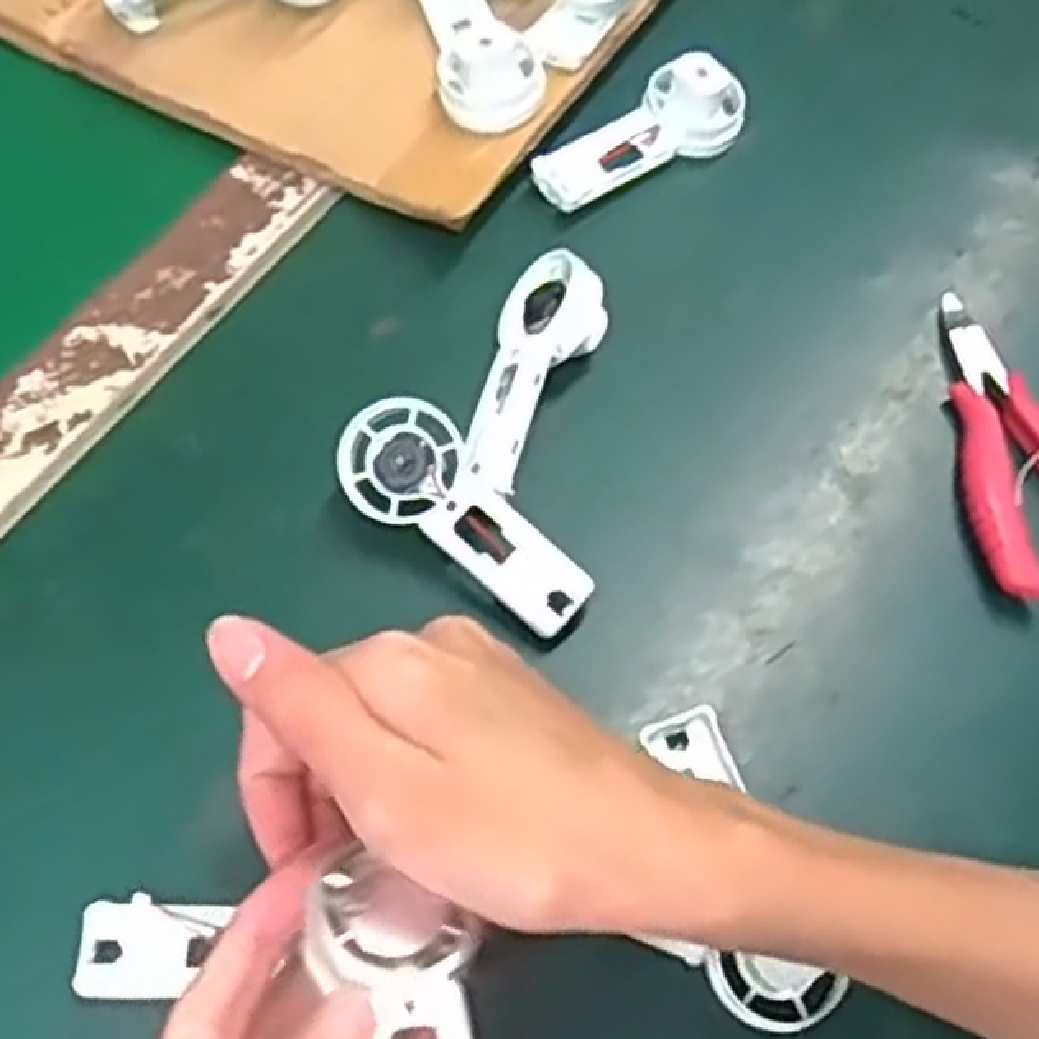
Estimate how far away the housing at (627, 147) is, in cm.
48.5
